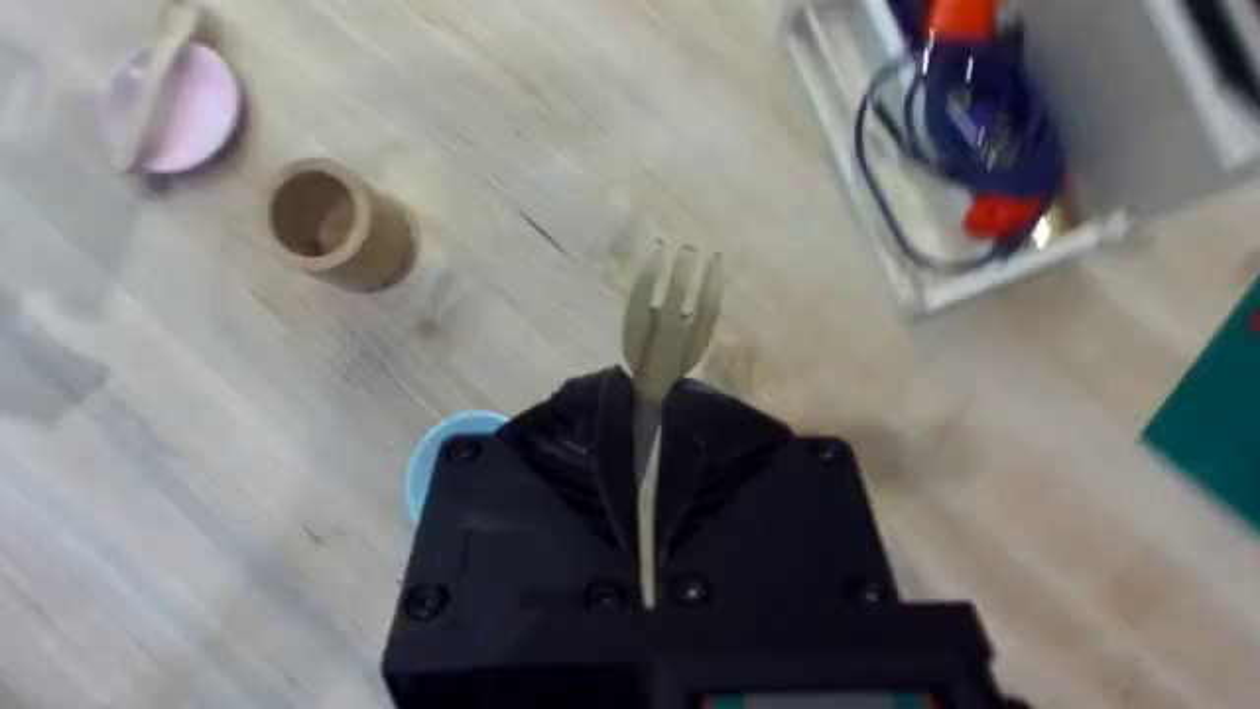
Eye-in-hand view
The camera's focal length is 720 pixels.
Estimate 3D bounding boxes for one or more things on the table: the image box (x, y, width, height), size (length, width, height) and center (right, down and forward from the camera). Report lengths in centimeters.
1. wooden cup: [268, 160, 147, 131]; [6.4, 5.3, 5.8]; [-15.0, -6.5, 38.3] cm

